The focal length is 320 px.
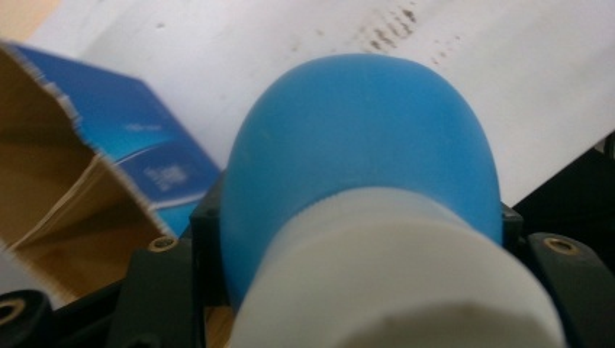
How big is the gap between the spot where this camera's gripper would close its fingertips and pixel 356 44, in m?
0.271

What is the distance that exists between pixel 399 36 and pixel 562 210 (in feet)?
1.144

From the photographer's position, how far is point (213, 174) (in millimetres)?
335

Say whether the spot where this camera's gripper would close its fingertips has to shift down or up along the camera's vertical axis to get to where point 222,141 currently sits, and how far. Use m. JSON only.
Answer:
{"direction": "up", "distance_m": 0.043}

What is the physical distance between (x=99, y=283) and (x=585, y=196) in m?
0.582

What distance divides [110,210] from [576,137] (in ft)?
1.620

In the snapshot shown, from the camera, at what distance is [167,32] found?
0.345 meters

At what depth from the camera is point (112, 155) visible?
20.7 cm

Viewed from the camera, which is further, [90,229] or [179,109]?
[179,109]

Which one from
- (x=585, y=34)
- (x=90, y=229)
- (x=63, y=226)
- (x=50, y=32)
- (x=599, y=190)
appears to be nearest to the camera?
(x=63, y=226)

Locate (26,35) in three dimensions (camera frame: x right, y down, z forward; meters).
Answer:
(-0.315, -0.156, 0.352)

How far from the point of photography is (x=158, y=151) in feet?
0.873

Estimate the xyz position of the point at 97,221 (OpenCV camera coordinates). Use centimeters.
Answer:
(-19.1, 4.4, 28.6)

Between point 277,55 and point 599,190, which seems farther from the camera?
point 599,190

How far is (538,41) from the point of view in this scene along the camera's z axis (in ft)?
1.075

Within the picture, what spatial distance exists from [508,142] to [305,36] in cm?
25.2

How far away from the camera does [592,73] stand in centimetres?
33.0

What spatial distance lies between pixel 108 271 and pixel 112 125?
0.123m

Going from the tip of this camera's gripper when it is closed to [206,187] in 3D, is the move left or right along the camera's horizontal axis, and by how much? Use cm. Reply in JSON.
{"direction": "left", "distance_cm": 10.5}

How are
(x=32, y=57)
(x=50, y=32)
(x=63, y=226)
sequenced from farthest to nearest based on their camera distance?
(x=50, y=32)
(x=63, y=226)
(x=32, y=57)

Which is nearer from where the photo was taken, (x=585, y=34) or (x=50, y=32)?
(x=585, y=34)

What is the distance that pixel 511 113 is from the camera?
0.340m

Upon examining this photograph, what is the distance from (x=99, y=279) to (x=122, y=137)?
0.116m

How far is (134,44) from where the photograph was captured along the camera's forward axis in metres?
0.348

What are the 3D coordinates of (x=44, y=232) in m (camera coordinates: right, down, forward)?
(-0.191, 0.043, 0.227)

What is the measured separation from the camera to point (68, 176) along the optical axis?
29.8cm

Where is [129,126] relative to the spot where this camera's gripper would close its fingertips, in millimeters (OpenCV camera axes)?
(-154, -45, 141)
